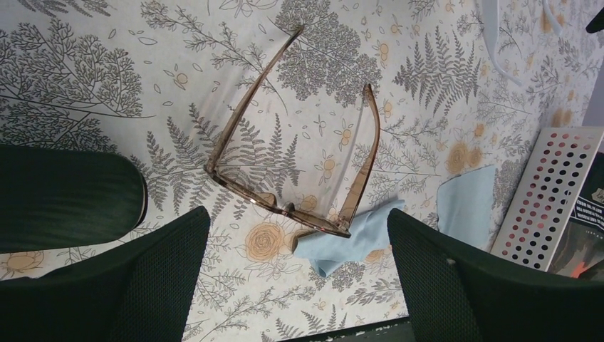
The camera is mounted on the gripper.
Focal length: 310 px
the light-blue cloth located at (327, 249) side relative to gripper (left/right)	right
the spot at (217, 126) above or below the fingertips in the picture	above
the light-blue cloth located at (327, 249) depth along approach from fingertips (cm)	6.6
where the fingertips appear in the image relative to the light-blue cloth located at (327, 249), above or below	above
